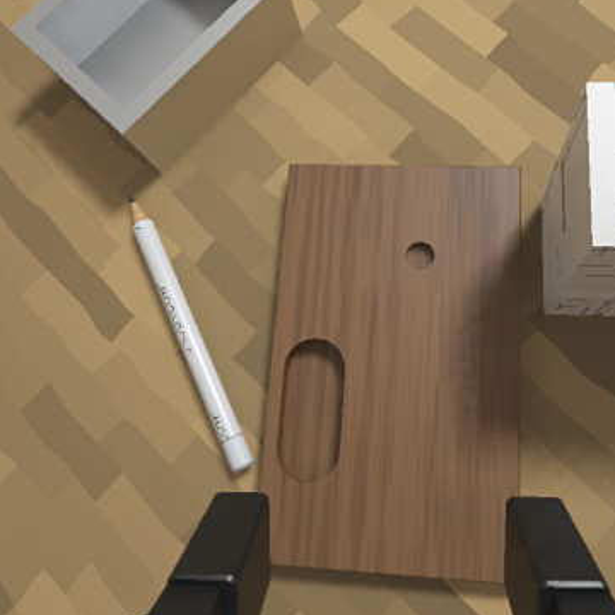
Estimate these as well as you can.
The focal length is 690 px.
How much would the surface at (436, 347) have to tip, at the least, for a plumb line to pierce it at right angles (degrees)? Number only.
0
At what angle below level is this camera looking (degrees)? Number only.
74
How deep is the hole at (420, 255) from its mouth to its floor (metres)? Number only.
0.004
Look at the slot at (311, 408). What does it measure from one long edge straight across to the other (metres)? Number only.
0.024
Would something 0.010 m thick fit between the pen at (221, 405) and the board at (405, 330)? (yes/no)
No.
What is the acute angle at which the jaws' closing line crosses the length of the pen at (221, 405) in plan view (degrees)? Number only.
63
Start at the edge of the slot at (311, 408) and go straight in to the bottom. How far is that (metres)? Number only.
0.009
